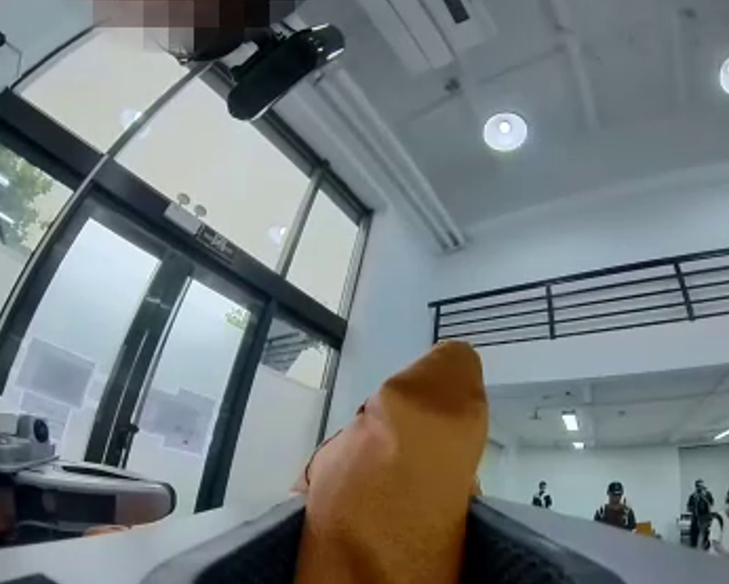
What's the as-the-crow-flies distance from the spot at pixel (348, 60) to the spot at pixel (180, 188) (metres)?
Approximately 2.80 m.
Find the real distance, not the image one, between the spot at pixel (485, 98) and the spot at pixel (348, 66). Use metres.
Approximately 1.90 m.
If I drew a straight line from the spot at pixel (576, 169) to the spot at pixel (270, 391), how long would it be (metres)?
Approximately 4.87 m.
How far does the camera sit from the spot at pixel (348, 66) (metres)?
Approximately 3.78 m.
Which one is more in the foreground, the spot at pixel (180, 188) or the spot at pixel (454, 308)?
The spot at pixel (180, 188).
